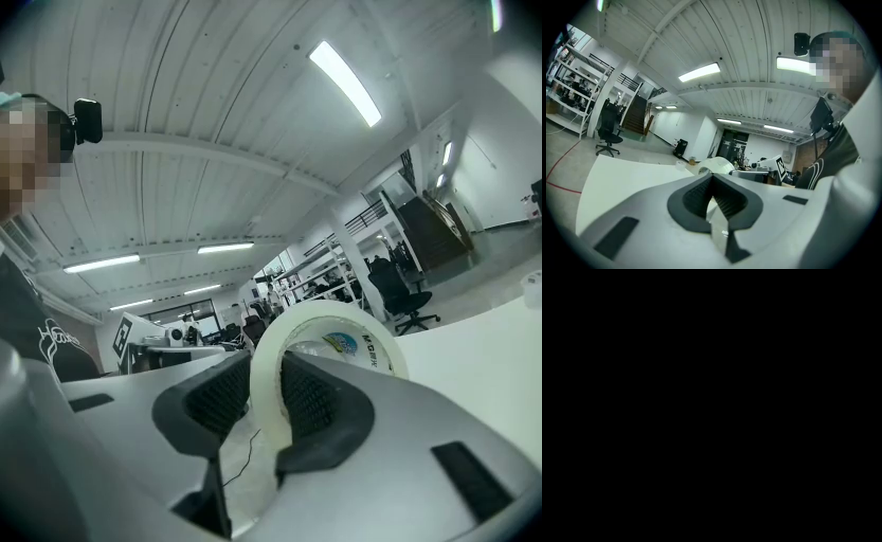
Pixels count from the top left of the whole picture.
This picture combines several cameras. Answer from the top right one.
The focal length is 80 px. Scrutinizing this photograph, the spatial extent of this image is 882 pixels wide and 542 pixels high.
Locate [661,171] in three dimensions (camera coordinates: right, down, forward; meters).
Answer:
(-0.422, 0.297, 0.545)

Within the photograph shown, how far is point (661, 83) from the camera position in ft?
7.548

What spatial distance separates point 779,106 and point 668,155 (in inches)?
174.28

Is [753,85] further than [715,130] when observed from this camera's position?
No

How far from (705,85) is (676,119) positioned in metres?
2.724

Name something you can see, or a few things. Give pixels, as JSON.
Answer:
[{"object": "held roll", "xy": [716, 166]}]

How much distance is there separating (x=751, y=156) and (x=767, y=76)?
12.273 feet

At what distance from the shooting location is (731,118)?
355.7 centimetres

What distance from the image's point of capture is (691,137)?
136.21 inches

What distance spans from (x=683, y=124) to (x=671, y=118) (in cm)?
123.7

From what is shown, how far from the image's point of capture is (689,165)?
9.951 ft

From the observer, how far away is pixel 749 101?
7.382 ft

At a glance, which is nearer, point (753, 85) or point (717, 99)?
point (753, 85)

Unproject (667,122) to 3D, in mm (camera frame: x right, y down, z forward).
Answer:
(-2813, -730, 4425)

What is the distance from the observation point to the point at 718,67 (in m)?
1.134

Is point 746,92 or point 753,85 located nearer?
point 753,85

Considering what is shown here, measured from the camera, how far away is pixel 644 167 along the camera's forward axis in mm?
457

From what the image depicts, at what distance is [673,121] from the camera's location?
13.997 feet
